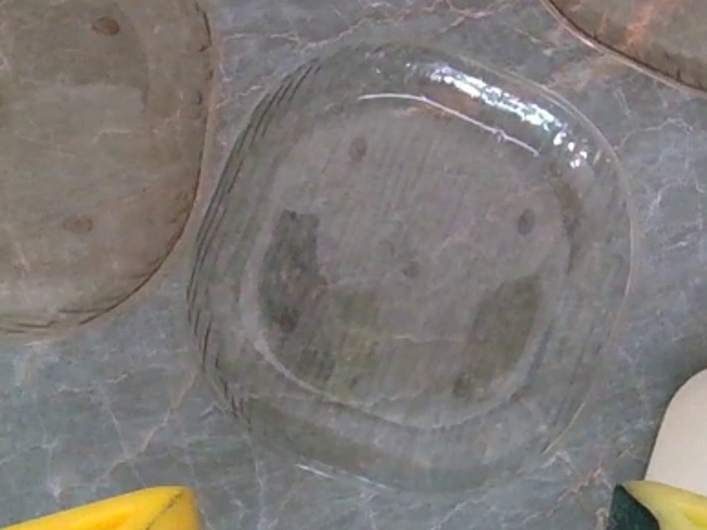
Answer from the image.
Q: So how far away from us is point <94, 317> in this picture?
A: About 241 mm.
Q: What is the depth value of point <110, 289>?
A: About 242 mm.
Q: How far are point <629, 402> and point <221, 521> from each other?
A: About 153 mm.
Q: Let me know the depth of point <221, 521>.
A: About 248 mm.
Q: Guess how far point <194, 72> is from the lens.
A: About 243 mm.
Q: Point <629, 402> is how far from the camera?
A: About 264 mm.
